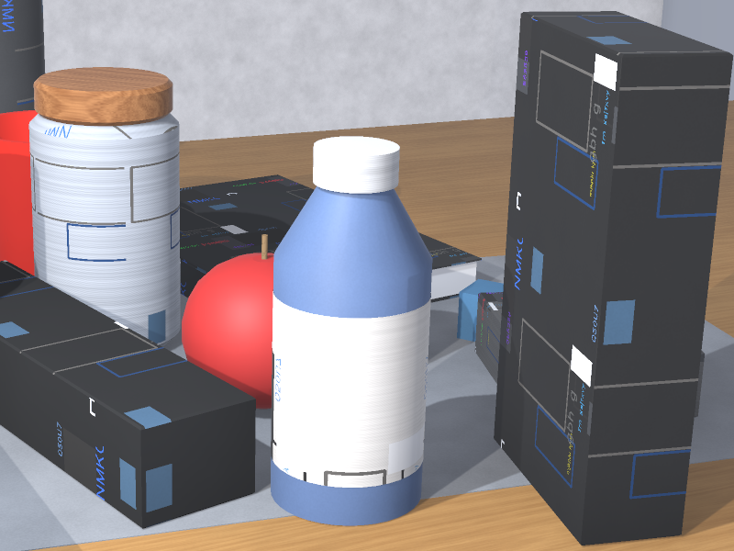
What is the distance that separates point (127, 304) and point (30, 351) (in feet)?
0.30

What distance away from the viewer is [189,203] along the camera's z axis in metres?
0.87

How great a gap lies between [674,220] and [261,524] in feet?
0.59

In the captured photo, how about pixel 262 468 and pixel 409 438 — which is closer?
pixel 409 438

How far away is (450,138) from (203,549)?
65.5 cm

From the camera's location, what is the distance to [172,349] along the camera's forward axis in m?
0.70

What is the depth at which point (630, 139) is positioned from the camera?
1.596ft

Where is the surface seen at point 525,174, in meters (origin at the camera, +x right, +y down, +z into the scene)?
(0.059, -0.038, 0.564)

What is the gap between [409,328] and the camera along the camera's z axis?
1.725 feet

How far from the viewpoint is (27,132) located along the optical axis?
77.3 cm

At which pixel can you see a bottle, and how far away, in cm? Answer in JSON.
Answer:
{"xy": [350, 343], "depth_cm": 51.8}

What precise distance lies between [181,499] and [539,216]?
0.17 m

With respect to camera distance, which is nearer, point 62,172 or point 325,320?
point 325,320

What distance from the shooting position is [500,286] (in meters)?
0.73

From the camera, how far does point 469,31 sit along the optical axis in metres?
4.39

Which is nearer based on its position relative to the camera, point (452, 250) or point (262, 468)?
point (262, 468)

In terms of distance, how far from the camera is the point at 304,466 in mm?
537

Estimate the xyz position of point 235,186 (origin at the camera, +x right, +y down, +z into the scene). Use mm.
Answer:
(-79, -53, 906)
